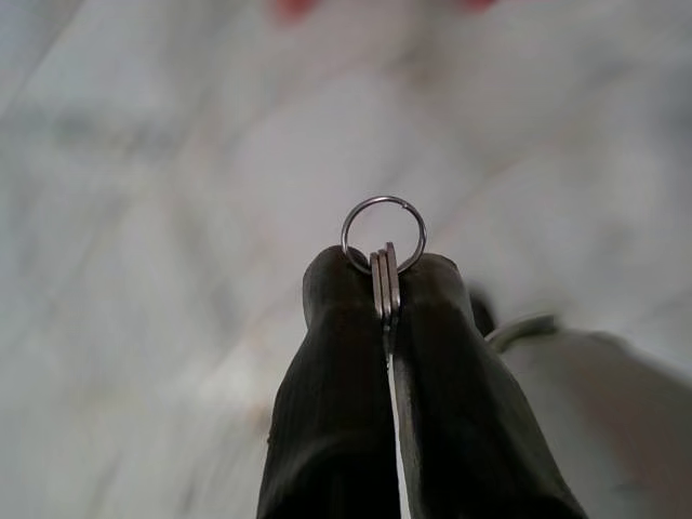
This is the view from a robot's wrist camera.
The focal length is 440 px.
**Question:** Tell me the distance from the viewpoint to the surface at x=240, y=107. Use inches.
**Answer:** Roughly 29.0 inches

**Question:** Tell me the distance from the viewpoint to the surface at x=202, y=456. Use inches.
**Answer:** Roughly 28.3 inches

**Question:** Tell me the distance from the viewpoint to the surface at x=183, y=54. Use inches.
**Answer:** Roughly 30.5 inches

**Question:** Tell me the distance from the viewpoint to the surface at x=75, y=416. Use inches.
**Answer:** Roughly 32.4 inches

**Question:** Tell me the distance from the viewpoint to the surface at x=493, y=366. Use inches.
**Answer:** Roughly 2.6 inches

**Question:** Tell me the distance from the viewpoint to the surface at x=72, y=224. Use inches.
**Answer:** Roughly 32.1 inches

